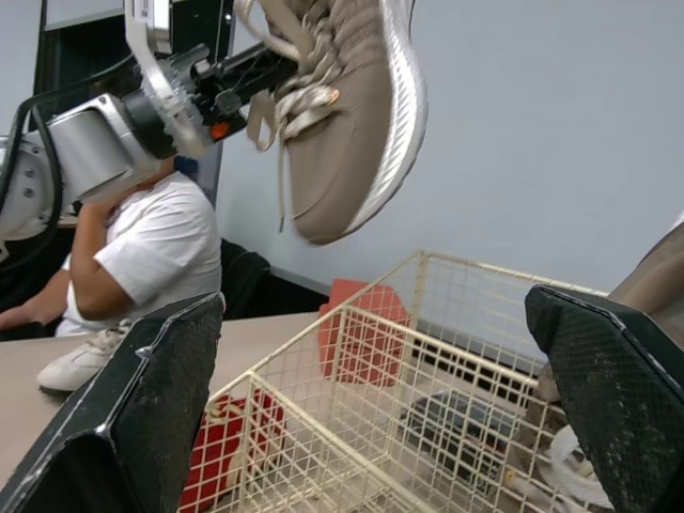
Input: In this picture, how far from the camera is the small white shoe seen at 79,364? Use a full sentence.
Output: The depth at the small white shoe seen at 79,364 is 17.8in.
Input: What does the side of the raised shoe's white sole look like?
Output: It has fine ridges or grooves running along its edge.
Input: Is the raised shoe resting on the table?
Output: No, it is being held up in the air by a robot arm's gripper.
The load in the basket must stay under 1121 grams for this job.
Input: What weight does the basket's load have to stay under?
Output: It has to stay under 1121 grams.
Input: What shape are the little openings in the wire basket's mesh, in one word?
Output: Square
